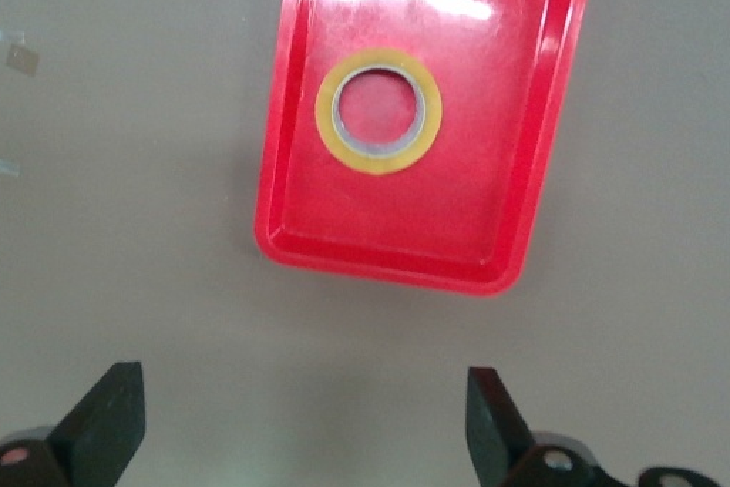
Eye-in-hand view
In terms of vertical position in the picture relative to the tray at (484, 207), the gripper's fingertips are further down.
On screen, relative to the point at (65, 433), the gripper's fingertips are higher.
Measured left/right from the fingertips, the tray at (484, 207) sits 6.0 inches to the right.
